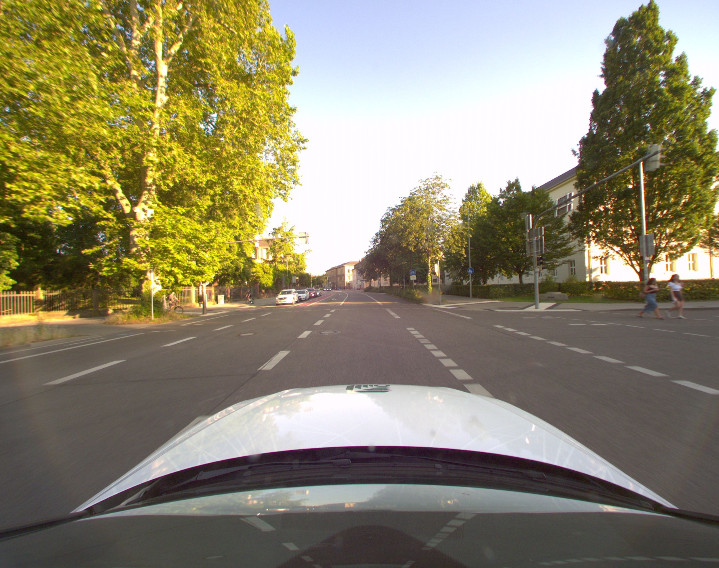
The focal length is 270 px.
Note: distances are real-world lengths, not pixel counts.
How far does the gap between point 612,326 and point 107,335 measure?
64.2ft

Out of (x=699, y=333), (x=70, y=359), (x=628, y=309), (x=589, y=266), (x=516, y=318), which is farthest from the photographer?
(x=589, y=266)

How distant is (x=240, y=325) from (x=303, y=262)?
59714 millimetres

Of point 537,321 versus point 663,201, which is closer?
point 537,321

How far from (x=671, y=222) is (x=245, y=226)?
34.6 metres

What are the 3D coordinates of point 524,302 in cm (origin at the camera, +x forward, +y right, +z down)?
(1849, 1098, 139)

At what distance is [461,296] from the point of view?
95.6 feet

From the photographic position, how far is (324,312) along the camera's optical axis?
16.0 m

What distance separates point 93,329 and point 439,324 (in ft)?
55.8

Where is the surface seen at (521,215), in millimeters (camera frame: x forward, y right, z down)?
(24029, 13970, -5851)

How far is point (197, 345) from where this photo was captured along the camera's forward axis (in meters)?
7.62

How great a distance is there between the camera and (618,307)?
48.1 feet

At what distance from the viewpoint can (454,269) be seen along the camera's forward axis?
32.7 metres

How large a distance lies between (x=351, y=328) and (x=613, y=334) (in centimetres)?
773

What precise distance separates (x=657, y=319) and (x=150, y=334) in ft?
63.9

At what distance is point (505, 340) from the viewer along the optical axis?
7.14m

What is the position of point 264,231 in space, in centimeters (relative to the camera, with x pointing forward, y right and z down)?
(7644, -2834, -1422)

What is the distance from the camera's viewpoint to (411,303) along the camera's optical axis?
22.5 metres

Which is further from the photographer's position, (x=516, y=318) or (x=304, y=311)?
(x=304, y=311)

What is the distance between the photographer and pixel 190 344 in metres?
7.84

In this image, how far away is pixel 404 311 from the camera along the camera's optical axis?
15.8m

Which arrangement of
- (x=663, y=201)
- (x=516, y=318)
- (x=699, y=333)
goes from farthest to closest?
(x=663, y=201)
(x=516, y=318)
(x=699, y=333)

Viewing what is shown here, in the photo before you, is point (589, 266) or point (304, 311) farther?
point (589, 266)
